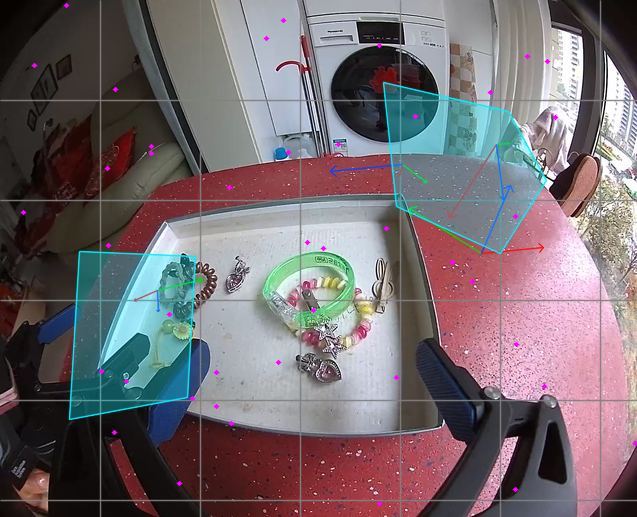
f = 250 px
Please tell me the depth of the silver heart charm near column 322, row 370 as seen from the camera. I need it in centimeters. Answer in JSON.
{"result_cm": 16.8}
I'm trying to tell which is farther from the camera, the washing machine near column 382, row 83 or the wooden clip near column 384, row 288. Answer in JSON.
{"result": "washing machine"}
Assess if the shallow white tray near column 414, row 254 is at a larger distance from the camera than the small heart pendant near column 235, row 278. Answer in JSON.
{"result": false}
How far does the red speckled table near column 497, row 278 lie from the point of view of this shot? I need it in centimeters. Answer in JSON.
{"result_cm": 19.2}
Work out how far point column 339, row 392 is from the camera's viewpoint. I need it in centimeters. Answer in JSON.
{"result_cm": 16.1}
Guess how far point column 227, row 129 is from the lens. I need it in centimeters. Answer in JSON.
{"result_cm": 82.0}
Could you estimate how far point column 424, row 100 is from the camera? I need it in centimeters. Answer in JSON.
{"result_cm": 83.2}
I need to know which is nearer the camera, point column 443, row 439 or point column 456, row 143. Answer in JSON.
{"result": "point column 443, row 439"}
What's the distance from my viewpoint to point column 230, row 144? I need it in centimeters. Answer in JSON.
{"result_cm": 87.9}
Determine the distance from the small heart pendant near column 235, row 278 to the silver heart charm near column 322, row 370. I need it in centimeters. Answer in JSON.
{"result_cm": 12.3}
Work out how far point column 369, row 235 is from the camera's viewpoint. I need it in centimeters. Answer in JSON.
{"result_cm": 24.8}
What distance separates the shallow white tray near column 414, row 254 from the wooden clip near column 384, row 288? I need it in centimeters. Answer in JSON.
{"result_cm": 3.9}
